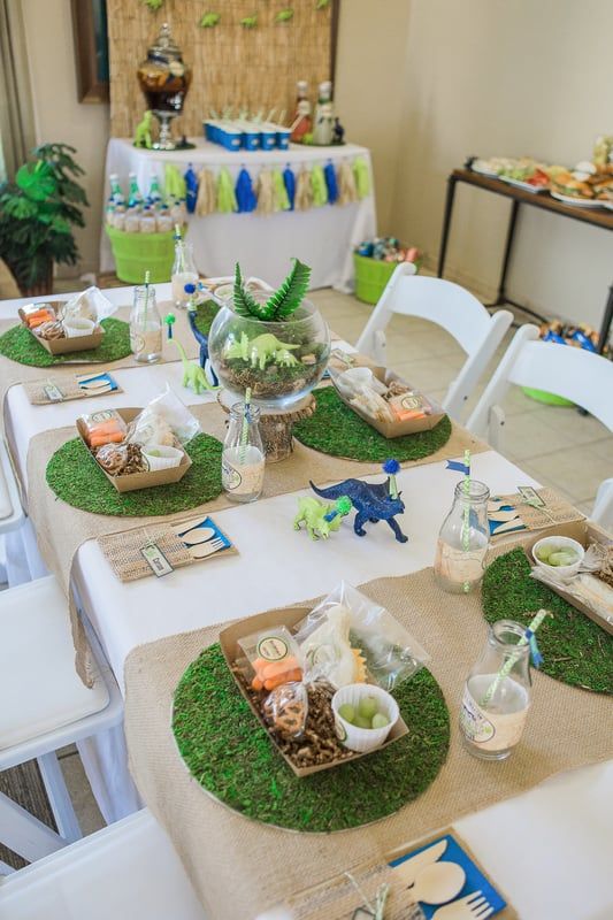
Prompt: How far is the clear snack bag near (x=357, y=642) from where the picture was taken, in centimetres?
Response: 143.7

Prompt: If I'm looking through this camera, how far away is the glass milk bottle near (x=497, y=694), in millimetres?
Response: 1331

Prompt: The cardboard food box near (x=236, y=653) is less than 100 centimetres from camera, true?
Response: no

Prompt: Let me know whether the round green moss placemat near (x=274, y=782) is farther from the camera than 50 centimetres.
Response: yes

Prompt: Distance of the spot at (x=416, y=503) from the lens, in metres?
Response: 1.756

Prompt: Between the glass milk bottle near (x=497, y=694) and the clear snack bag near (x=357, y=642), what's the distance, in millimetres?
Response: 188

